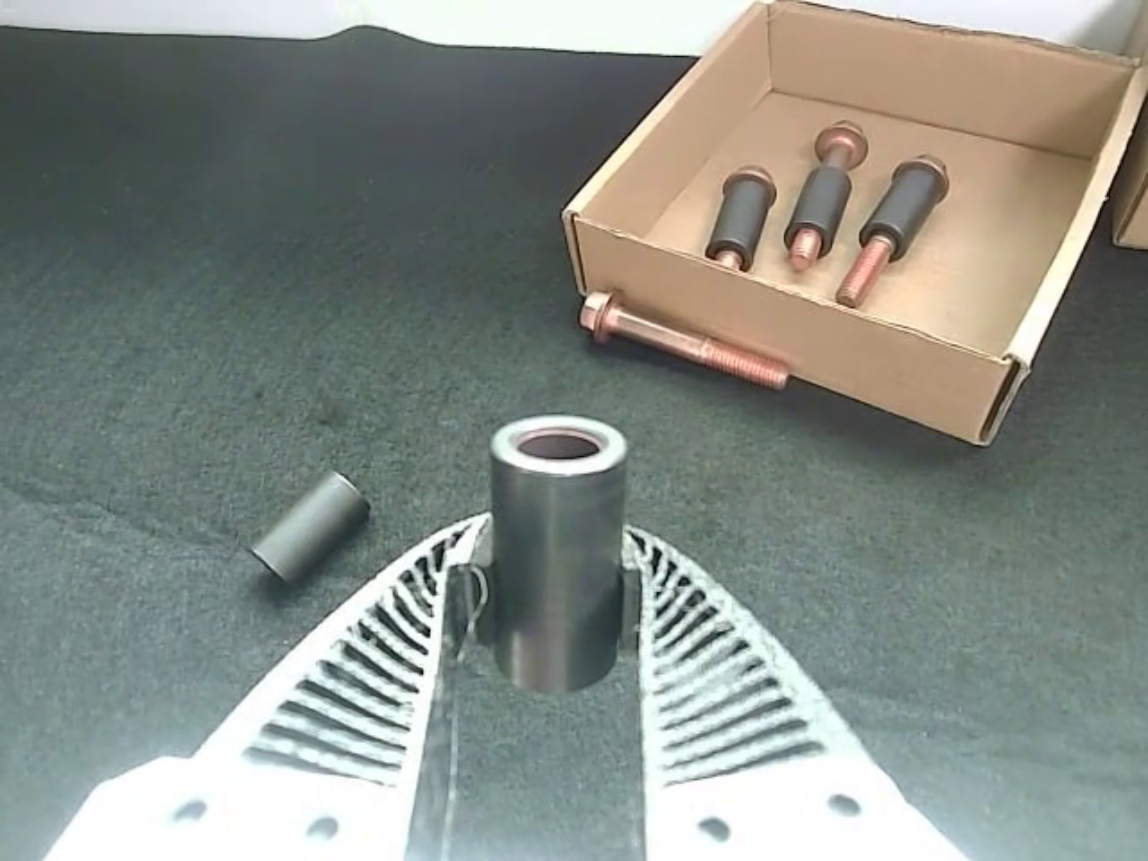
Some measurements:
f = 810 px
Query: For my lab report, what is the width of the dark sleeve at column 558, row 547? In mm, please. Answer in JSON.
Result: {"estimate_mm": 18}
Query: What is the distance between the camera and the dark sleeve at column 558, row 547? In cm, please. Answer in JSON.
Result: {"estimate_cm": 10.7}
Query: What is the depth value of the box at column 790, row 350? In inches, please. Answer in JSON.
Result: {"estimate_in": 11.0}
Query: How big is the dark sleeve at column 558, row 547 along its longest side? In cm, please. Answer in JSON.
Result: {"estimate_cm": 3.9}
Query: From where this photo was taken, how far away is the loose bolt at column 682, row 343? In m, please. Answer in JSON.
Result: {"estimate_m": 0.297}
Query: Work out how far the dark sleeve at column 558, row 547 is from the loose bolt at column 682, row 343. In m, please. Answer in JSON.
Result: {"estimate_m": 0.200}
